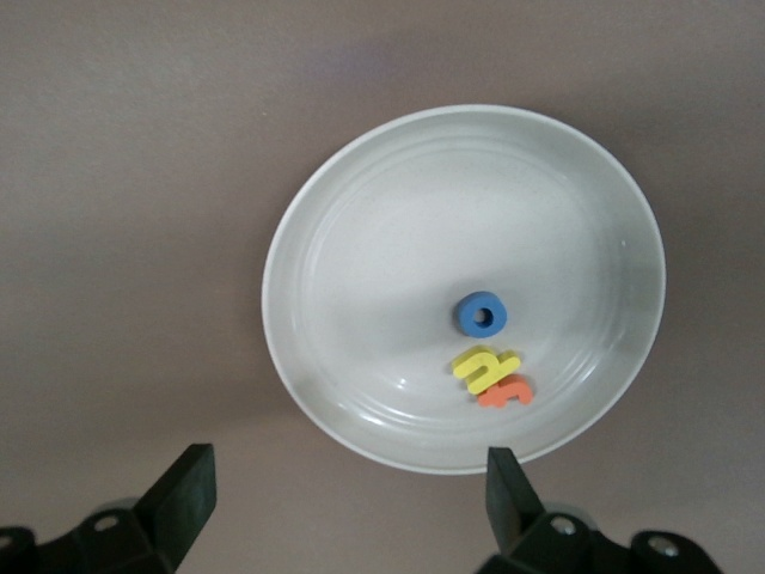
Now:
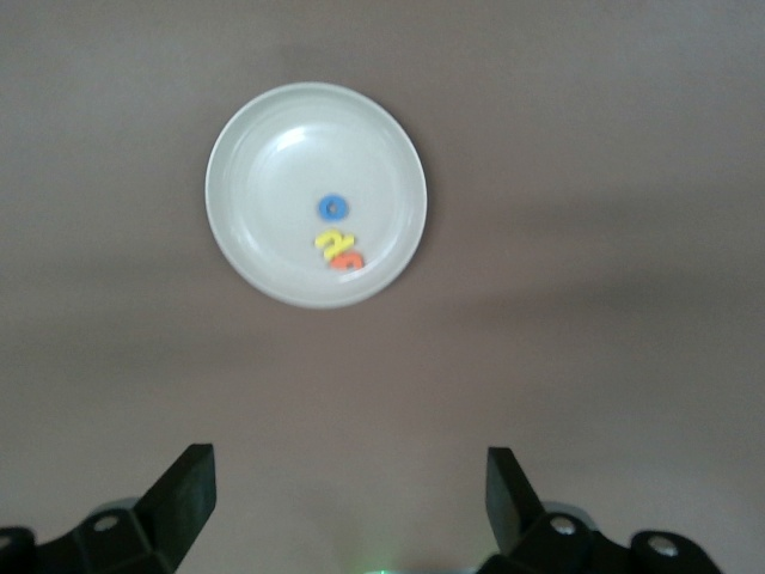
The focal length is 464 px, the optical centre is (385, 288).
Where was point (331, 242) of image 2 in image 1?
[482, 370]
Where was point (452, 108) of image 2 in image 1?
[706, 119]
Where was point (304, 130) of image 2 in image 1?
[429, 189]
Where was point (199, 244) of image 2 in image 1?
[254, 385]
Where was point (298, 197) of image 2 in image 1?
[420, 302]
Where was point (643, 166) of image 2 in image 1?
out of view
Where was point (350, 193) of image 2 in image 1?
[513, 286]
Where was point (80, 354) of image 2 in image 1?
hidden
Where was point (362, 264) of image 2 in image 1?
[533, 397]
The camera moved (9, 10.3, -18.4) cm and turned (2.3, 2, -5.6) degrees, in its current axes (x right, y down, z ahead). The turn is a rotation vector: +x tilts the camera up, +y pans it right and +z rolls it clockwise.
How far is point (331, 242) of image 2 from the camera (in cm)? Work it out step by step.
Match in image 1: (482, 370)
Lens distortion: small
Without the rotation = (482, 370) rotated by (-2.3, -2, 5.6) degrees = (457, 397)
Disparity in y = 397 − 242 = 155 px
Pixels from centre = 397 − 288 = 109 px
Depth = (focal length × move down − pixels from centre × move ahead) / disparity = (464 × 10.3 − 109 × (-18.4)) / 155 = (4779.2 − (-2005.6)) / 155 = 6784.8 / 155 = 43.8 cm
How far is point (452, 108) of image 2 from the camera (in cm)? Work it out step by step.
Match in image 1: (706, 119)
Lens distortion: small
Without the rotation = (706, 119) rotated by (-2.3, -2, 5.6) degrees = (692, 173)
Disparity in x = 692 − 452 = 240 px
Pixels from centre = 692 − 385 = 307 px
Depth = (focal length × move right − pixels from centre × move ahead) / disparity = (464 × 9 − 307 × (-18.4)) / 240 = (4176 − (-5648.8)) / 240 = 9824.8 / 240 = 40.9 cm
